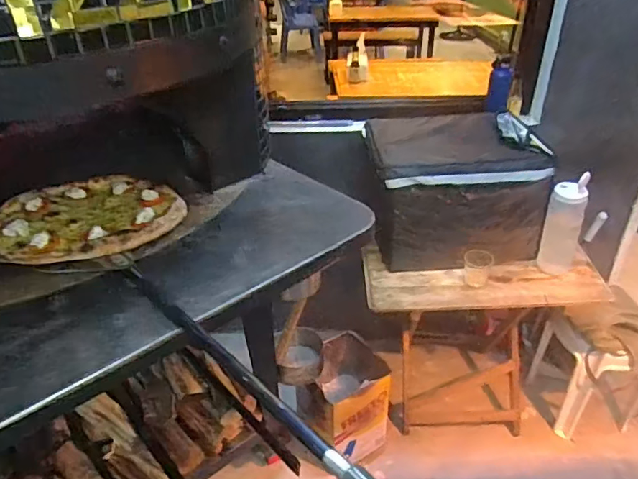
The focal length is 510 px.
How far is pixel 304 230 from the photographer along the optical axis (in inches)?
34.61

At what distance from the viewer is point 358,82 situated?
2.487 m

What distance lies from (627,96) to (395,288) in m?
1.021

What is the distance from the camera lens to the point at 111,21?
0.548 meters

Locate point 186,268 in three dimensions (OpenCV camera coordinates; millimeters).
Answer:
(-203, 45, 786)

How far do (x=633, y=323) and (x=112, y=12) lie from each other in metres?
1.643

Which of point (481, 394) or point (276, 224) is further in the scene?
point (481, 394)

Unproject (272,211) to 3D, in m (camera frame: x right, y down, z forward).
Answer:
(-0.085, -0.052, 0.944)

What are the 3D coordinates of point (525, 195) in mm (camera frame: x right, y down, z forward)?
(583, -123, 1449)

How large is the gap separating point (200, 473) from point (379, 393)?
569mm

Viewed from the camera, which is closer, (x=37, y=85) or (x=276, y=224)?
(x=37, y=85)

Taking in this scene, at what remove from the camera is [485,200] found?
1.474 m

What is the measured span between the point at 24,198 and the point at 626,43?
177.0 centimetres

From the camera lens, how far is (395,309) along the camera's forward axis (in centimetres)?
149.1

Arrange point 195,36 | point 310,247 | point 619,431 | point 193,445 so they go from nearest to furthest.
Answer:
point 195,36 → point 310,247 → point 193,445 → point 619,431

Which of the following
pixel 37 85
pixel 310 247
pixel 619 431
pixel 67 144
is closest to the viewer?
pixel 37 85

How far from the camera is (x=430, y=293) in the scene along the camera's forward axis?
1509 millimetres

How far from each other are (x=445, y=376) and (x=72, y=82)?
1.819 meters

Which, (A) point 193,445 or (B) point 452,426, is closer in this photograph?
(A) point 193,445

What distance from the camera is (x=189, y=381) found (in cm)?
153.1

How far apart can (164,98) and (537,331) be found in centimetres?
170.0

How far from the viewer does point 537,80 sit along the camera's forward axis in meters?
1.708

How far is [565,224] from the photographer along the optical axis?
57.67 inches
